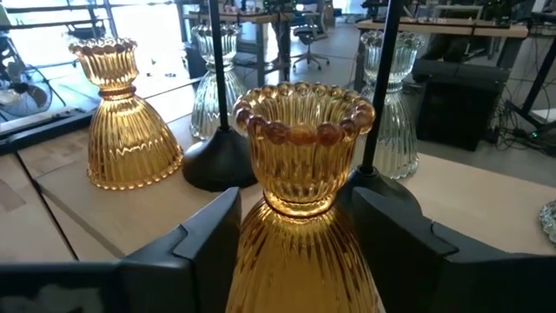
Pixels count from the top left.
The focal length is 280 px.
Question: Side offset from my fingertips to the black holder at (217, 169)?
Answer: left 50 mm

Question: sideways offset the amber ribbed holder at (135, 156) vs gripper
Answer: left 106 mm

Question: Given the gripper's current pointing direction, how far ahead of the fingertips is the amber ribbed holder at (135, 156)?
Answer: about 82 mm

